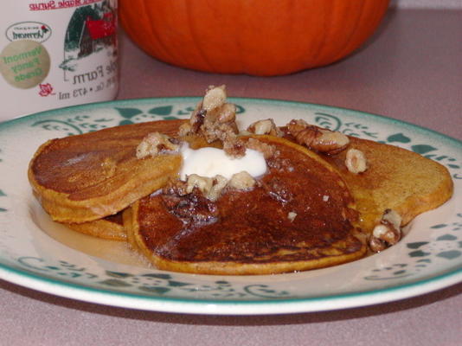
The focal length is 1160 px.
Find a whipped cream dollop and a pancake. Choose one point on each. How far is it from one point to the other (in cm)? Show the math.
Whipped cream dollop: at (220, 163), depth ≈ 57.0 cm
Pancake: at (253, 222), depth ≈ 54.2 cm
Offset across the image ≈ 3.2 cm
Depth offset = 57.0 - 54.2 = 2.8 cm
Total distance = sqrt(offset across the image^2 + depth offset^2) = sqrt(3.2^2 + 2.8^2) = 4.3 cm
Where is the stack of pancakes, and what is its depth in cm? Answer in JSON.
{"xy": [243, 217], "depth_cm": 54.6}
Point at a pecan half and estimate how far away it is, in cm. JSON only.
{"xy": [317, 137], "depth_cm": 61.1}
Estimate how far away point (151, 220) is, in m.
0.550
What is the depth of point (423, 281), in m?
0.478
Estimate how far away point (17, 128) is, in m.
0.657
